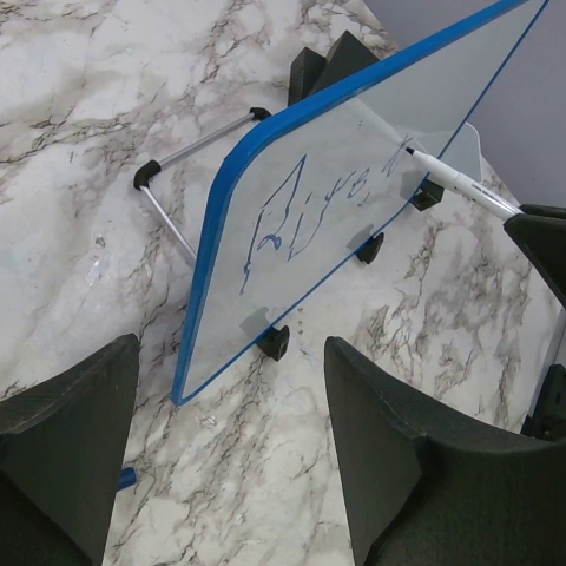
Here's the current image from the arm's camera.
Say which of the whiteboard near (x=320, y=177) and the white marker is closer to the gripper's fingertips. whiteboard
